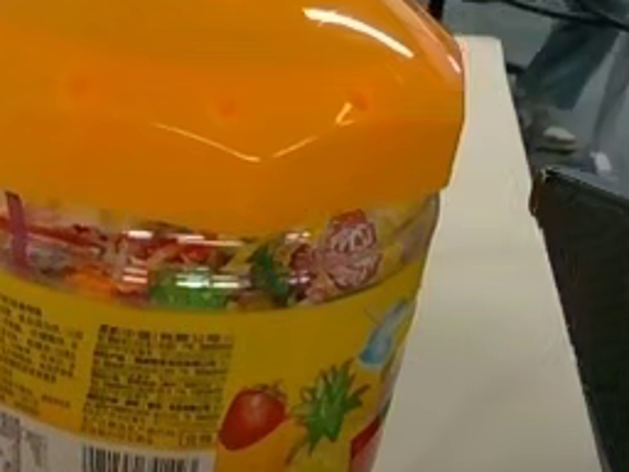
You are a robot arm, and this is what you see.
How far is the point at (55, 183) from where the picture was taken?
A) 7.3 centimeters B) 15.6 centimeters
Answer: B
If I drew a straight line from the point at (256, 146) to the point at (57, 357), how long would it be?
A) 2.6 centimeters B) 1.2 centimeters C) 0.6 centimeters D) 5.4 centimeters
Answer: D
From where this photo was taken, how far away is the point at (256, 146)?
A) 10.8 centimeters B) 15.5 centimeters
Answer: B
